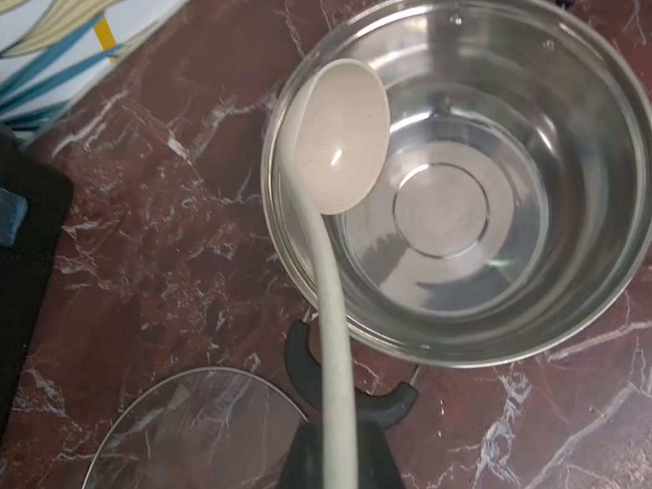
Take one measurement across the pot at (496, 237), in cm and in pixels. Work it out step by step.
Real span ≈ 25.7 cm
Edges: (287, 270), (638, 82)
Span in pixels = √((638 - 287)² + (270 - 82)²) = 398 px
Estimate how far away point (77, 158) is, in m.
0.50
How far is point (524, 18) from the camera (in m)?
0.31
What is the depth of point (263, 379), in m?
0.37
